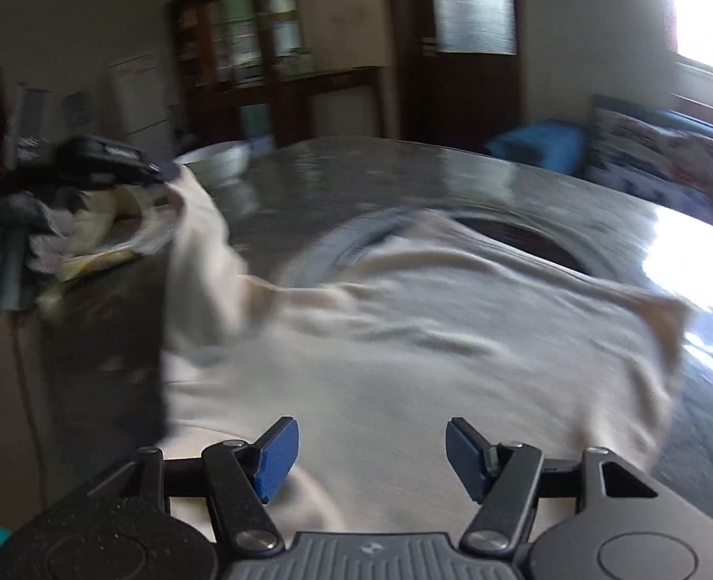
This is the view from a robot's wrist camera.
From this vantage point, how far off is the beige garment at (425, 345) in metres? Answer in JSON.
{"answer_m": 0.258}
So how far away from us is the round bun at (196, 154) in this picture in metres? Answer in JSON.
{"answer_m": null}
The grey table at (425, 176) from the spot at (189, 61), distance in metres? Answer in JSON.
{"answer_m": 4.355}
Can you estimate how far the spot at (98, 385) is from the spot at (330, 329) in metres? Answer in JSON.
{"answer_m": 0.200}
